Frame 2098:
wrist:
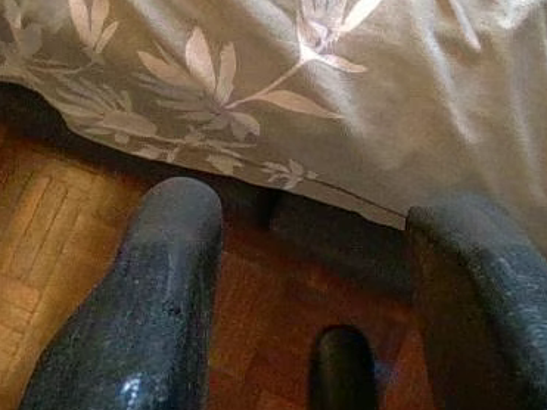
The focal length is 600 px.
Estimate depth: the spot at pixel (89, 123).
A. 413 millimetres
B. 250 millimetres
A.
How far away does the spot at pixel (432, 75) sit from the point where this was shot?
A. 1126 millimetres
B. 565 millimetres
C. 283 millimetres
C.
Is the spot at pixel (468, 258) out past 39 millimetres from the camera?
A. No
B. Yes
B.
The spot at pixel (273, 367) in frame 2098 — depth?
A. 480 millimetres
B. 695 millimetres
B.
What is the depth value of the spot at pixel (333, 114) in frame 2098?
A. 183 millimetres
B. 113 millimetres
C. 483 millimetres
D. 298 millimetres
D.
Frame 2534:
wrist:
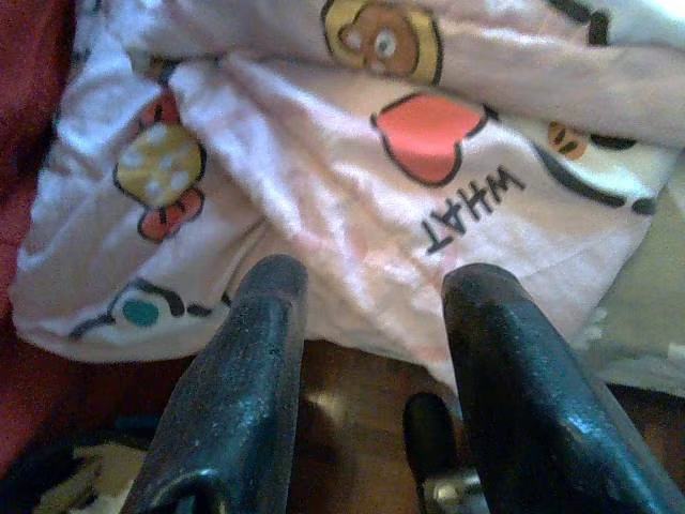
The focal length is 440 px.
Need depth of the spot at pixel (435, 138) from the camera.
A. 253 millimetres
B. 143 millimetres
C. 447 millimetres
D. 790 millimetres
A.
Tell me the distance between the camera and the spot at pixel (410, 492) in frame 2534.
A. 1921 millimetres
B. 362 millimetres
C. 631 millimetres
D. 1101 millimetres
C.
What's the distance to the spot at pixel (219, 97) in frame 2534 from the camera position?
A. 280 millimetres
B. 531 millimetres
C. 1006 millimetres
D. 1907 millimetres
A.
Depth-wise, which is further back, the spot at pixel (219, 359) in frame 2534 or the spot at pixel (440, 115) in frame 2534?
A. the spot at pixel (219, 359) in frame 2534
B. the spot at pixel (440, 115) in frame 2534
B.
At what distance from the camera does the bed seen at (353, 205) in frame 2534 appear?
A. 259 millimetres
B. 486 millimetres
A.
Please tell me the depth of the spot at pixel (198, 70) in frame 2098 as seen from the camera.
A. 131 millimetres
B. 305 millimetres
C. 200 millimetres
B.
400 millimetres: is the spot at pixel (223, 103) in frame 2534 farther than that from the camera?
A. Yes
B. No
B.
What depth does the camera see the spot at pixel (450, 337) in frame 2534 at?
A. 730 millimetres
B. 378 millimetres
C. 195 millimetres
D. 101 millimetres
D.
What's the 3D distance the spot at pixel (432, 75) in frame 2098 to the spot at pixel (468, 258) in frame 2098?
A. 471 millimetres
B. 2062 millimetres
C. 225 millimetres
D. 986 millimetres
C.
